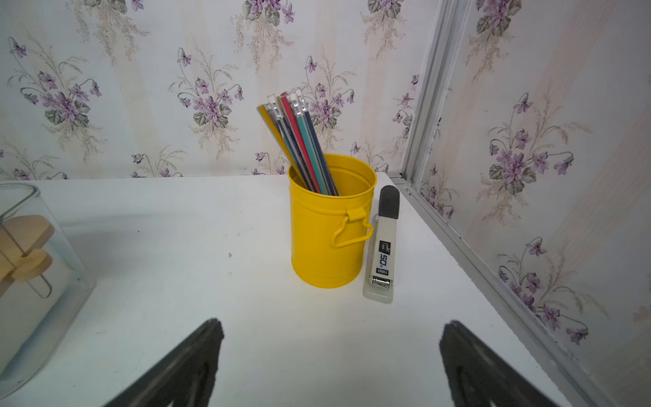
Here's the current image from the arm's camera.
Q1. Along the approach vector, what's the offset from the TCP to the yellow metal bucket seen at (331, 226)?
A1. 12.6 cm

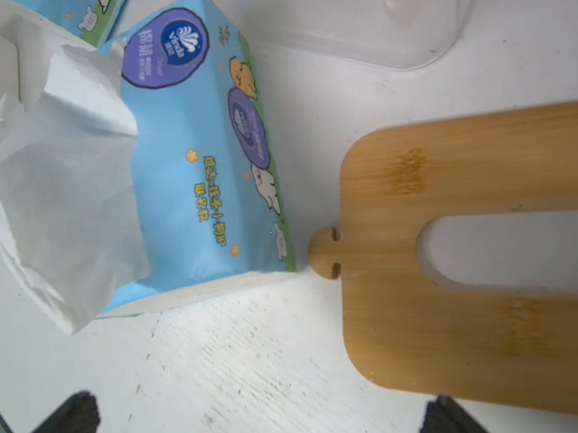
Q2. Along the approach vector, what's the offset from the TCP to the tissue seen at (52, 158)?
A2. 8.4 cm

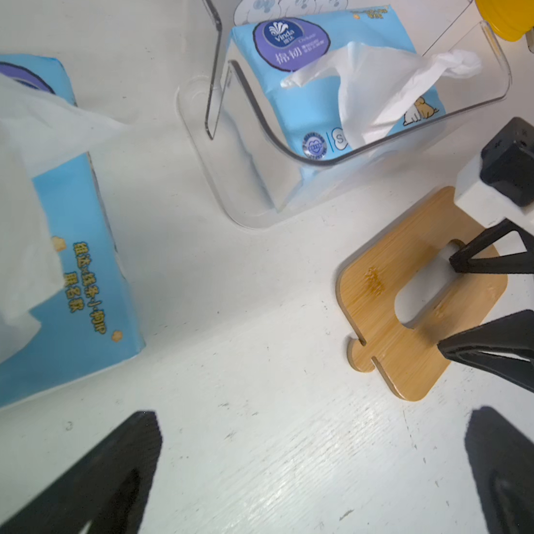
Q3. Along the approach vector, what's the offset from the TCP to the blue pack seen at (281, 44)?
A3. 15.8 cm

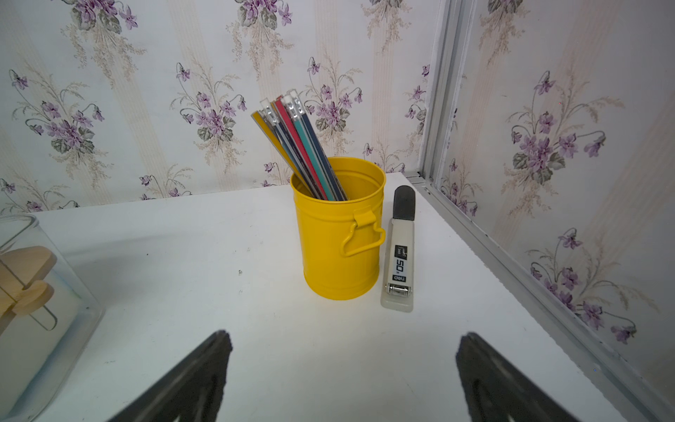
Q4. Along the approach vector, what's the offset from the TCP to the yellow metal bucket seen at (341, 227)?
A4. 12.0 cm

